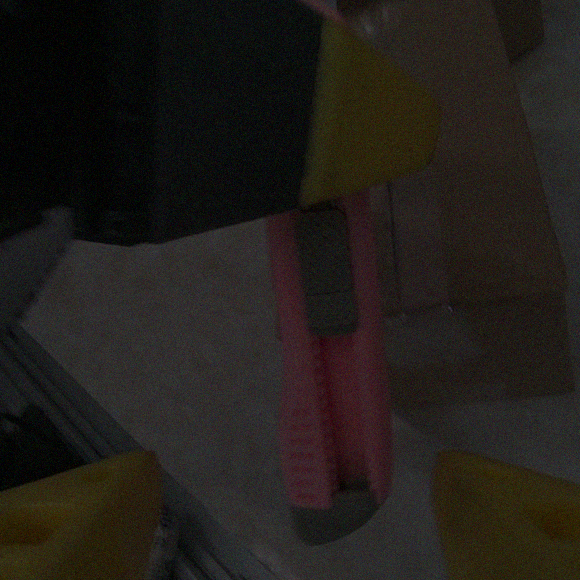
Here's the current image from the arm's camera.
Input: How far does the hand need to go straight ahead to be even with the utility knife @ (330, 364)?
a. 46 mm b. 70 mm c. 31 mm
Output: a
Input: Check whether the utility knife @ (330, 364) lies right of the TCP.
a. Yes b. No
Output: a
